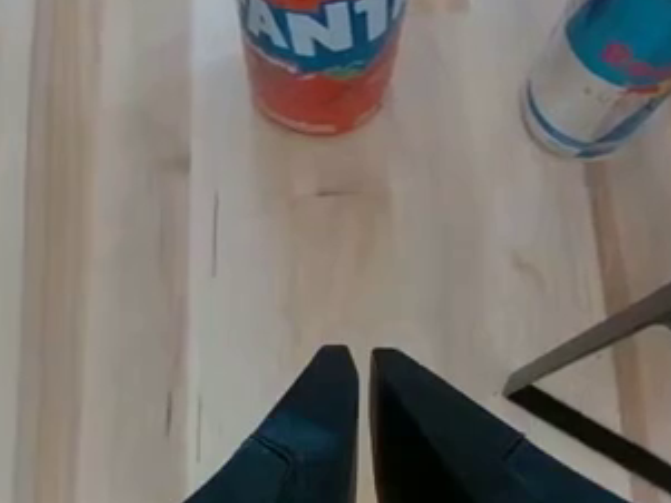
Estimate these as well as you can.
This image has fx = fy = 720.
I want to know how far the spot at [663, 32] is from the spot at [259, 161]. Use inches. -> Straight line: 6.7 inches.
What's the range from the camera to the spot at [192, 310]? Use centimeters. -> Estimated at 30.8 centimeters.
